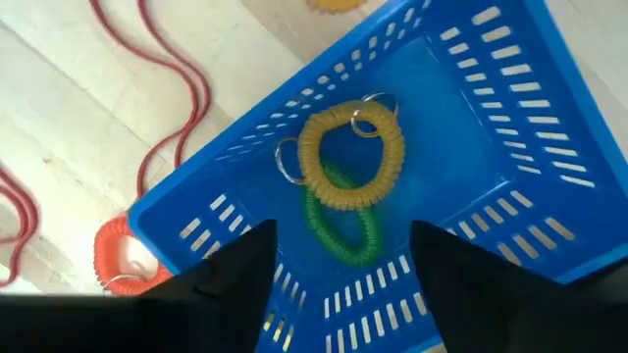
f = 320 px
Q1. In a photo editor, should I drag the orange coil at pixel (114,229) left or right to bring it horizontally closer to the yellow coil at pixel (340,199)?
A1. Right.

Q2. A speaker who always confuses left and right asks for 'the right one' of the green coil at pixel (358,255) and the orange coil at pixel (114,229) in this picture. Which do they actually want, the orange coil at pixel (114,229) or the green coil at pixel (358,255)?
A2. The orange coil.

